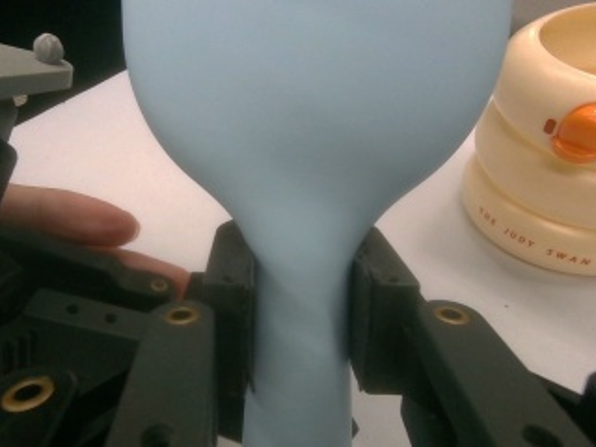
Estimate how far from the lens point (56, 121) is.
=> 0.364 m
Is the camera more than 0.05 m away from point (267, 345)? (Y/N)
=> Y
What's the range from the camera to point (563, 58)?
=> 0.215 m
